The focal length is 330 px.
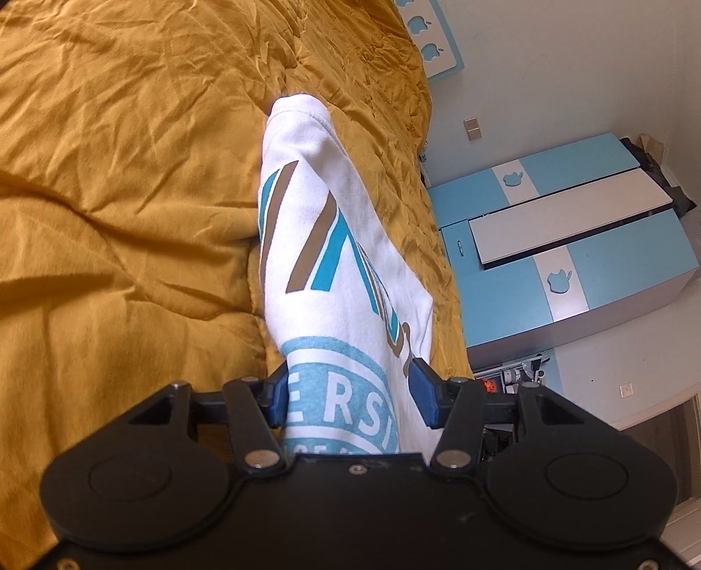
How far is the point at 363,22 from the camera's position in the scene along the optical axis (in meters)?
0.928

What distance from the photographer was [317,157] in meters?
0.200

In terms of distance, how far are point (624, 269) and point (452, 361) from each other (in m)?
1.559

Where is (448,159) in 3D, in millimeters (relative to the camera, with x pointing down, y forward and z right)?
(-871, 2078, 612)

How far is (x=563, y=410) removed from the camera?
74 mm

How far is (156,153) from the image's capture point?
0.407 ft

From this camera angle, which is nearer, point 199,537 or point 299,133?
point 199,537

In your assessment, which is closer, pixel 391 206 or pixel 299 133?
pixel 299 133

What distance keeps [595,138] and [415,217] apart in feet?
7.113

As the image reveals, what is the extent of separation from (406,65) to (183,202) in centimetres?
141.1

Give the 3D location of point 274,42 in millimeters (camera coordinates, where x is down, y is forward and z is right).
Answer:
(-238, 247, -84)

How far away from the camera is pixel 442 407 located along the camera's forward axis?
97 mm

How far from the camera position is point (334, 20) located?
745 millimetres

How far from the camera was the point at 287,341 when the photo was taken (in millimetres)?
124

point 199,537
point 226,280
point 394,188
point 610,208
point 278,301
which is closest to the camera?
point 199,537

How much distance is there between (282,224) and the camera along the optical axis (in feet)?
0.470

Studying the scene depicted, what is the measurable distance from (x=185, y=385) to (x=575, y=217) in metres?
2.057

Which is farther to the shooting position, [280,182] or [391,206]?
[391,206]

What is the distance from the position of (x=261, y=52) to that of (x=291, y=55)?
0.086 meters

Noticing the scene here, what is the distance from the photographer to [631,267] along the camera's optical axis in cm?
133.6

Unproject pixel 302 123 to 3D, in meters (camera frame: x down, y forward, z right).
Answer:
(-0.108, 0.195, -0.038)

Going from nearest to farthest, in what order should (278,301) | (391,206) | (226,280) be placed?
(278,301)
(226,280)
(391,206)

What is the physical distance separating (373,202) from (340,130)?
0.316 ft
